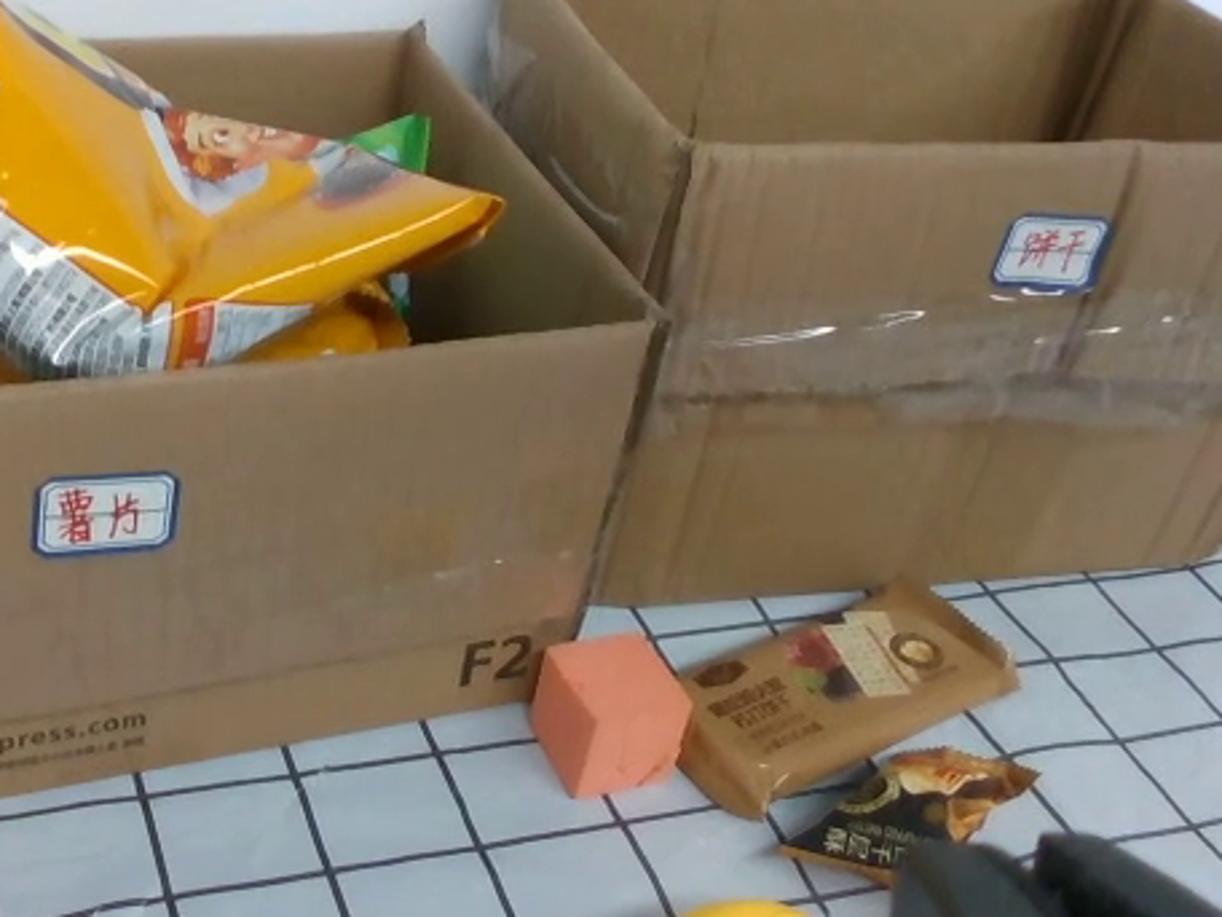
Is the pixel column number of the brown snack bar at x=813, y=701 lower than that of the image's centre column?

No

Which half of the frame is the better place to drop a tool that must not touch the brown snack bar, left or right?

Left

